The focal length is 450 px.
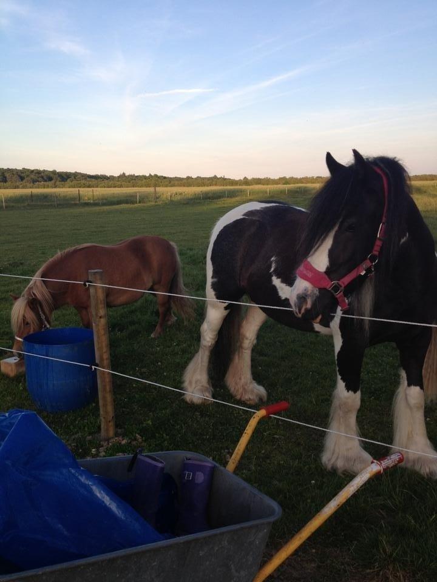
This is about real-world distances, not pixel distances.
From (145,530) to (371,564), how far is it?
1.49 m

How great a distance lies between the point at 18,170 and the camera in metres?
71.4

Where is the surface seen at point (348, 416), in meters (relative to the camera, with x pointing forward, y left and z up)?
(3.40, -0.99, -0.96)

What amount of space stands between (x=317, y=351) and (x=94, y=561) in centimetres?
497

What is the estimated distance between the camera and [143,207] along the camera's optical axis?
35.9 meters

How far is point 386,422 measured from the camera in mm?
4152

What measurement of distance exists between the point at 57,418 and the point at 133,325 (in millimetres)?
2972

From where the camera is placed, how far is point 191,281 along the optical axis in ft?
31.9

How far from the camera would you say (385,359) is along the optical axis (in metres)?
5.74

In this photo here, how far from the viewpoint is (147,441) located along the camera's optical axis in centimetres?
381

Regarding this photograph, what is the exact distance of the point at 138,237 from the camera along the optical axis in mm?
7031

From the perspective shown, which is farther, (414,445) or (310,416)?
(310,416)

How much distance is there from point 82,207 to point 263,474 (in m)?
36.2

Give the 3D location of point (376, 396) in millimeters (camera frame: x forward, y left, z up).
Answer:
(4719, -1664, -1112)

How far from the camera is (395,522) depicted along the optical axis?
2.75 metres

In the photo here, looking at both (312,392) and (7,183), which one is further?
(7,183)

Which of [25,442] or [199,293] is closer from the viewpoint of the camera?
[25,442]

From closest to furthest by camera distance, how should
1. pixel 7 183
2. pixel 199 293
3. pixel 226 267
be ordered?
1. pixel 226 267
2. pixel 199 293
3. pixel 7 183

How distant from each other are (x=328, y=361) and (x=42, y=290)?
3627 millimetres

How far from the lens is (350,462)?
3.32m

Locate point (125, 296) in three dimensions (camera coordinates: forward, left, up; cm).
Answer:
(643, 133, -8)

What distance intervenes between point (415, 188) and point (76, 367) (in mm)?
3401

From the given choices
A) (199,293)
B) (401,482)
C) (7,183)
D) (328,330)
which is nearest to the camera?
(401,482)
